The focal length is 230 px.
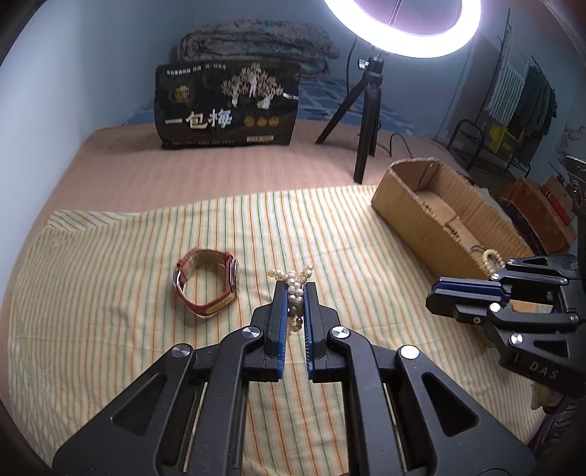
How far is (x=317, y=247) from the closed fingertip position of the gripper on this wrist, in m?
0.107

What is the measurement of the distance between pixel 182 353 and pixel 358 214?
25.3 centimetres

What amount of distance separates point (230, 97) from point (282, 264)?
27.5 cm

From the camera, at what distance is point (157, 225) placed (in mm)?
215

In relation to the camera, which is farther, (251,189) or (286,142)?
(286,142)

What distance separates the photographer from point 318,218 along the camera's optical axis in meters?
0.262

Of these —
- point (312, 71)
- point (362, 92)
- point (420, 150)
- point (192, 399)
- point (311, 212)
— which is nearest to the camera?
point (192, 399)

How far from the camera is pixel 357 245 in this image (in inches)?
9.52

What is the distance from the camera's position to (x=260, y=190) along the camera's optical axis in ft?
0.937

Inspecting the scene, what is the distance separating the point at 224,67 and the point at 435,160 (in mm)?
366

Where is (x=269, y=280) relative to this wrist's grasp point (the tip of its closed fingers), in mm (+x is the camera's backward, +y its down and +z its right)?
(-69, 9, -22)

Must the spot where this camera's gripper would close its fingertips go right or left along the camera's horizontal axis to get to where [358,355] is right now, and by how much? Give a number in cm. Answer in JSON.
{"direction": "right", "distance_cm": 2.3}

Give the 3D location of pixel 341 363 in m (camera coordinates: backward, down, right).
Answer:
(-0.070, 0.047, 0.017)

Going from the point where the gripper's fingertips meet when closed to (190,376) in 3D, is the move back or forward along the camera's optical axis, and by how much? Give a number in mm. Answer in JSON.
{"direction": "back", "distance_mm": 71}

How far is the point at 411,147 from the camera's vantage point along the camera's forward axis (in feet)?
1.662

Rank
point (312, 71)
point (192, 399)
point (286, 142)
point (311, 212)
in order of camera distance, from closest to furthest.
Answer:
point (192, 399)
point (311, 212)
point (286, 142)
point (312, 71)

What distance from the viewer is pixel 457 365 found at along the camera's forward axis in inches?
6.01

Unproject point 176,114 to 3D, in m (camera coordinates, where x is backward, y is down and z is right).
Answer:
(-0.291, -0.186, -0.187)

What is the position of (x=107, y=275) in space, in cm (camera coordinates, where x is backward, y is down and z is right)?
(-16.3, 4.3, -18.2)

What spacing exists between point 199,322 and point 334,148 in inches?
14.74

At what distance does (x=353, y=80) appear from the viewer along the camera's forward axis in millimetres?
1380

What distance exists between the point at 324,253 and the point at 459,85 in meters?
2.384

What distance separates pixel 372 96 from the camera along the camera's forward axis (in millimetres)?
286

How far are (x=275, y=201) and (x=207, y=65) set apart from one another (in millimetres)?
243

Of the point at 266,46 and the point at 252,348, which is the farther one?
the point at 266,46

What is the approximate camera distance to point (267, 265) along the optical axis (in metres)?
0.210

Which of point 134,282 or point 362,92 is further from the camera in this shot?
point 362,92
